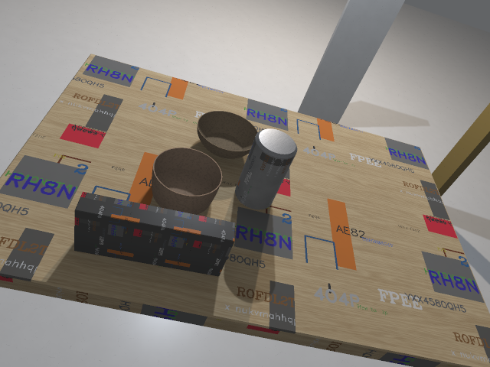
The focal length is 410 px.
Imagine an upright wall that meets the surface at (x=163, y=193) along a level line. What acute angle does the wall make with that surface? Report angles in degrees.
4°

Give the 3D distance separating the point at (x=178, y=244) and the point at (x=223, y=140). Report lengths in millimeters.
303 mm

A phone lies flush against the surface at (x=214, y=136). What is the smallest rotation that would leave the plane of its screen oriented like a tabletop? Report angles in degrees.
2°

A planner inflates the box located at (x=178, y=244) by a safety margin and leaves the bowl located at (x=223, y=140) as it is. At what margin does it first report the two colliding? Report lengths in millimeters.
192 mm

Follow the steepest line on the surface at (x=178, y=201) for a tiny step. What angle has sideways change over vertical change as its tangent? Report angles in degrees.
4°

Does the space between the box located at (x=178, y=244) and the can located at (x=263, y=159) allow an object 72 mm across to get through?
Yes

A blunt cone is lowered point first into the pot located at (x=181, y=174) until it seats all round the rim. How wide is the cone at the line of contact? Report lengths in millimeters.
102 mm

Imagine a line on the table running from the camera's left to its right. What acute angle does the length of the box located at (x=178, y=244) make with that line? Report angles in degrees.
1°

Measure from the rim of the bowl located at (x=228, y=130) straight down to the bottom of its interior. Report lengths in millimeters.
35 mm

